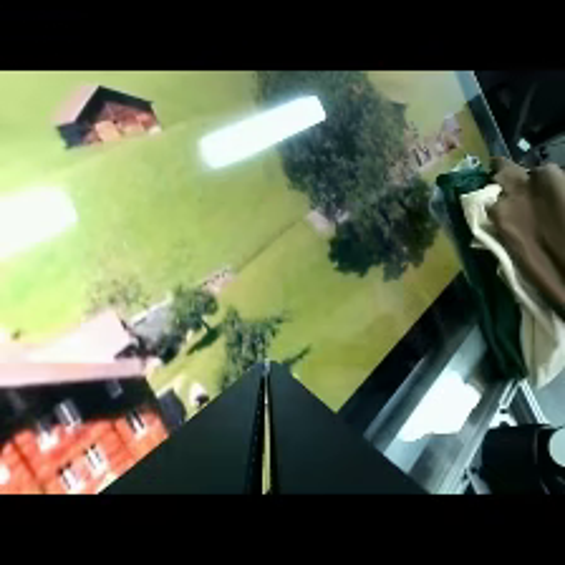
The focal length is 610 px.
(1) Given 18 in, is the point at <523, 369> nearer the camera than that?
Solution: No
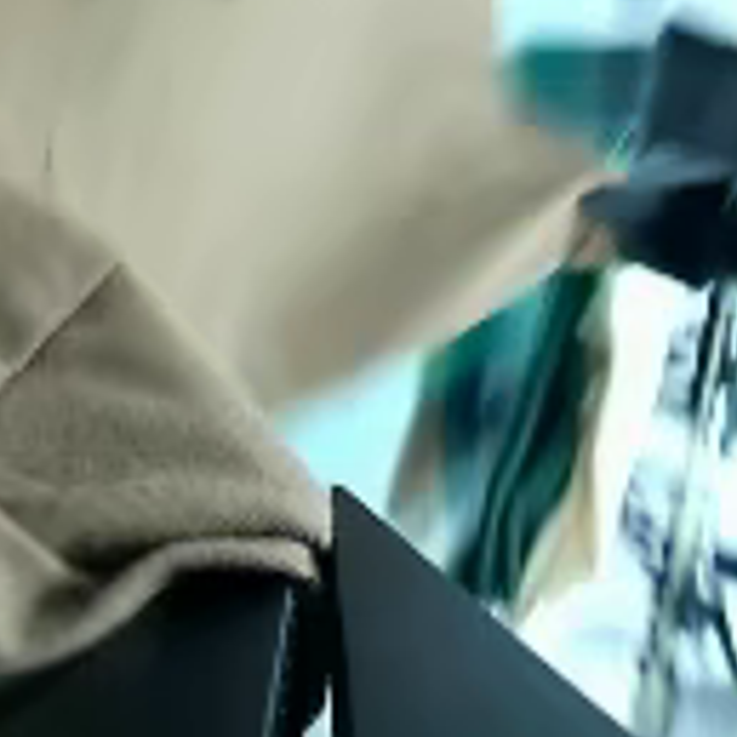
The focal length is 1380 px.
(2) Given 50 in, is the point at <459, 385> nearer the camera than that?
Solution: Yes
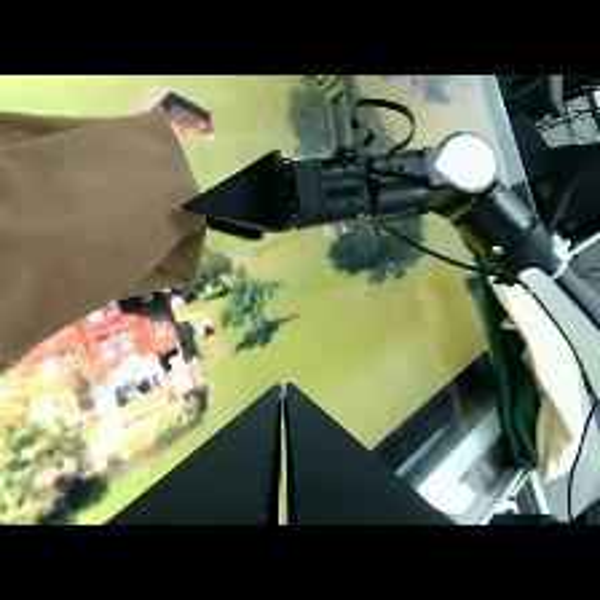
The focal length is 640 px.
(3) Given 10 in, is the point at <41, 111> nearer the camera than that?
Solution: No
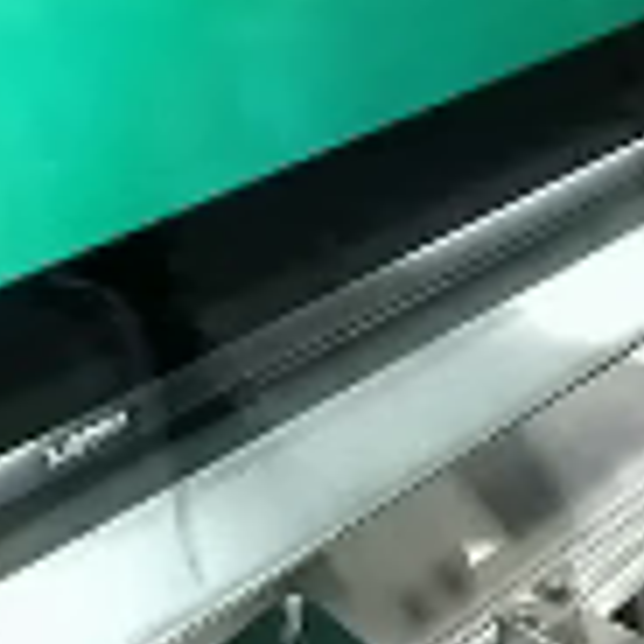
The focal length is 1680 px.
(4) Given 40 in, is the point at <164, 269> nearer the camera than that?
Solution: Yes
